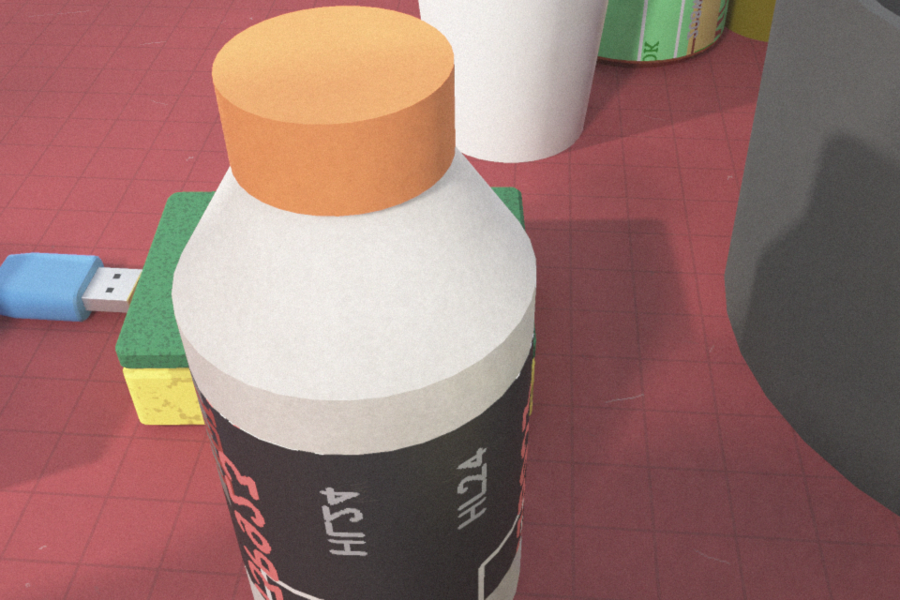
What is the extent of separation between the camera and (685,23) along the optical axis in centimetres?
32.6

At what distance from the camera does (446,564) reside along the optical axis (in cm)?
15.5

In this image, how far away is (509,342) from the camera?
0.13 m

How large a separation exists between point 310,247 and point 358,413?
2.3cm

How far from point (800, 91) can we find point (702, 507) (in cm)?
8.6

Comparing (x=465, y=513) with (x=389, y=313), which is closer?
(x=389, y=313)

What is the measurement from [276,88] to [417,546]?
7.2 centimetres

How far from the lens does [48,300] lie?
24.1cm

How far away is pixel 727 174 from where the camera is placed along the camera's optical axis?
29.1 centimetres

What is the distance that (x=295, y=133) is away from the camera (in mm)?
112

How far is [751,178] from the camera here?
0.22 m

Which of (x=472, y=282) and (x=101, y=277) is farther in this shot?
(x=101, y=277)

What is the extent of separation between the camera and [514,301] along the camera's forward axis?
0.441ft

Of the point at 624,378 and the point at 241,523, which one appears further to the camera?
the point at 624,378

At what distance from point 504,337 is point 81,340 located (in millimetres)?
148

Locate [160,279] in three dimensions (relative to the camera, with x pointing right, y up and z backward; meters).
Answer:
(-0.065, 0.005, -0.221)

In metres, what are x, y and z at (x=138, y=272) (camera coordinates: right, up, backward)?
(-0.080, 0.007, -0.250)

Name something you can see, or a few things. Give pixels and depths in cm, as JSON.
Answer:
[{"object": "plug", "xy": [63, 287], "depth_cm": 24.2}]
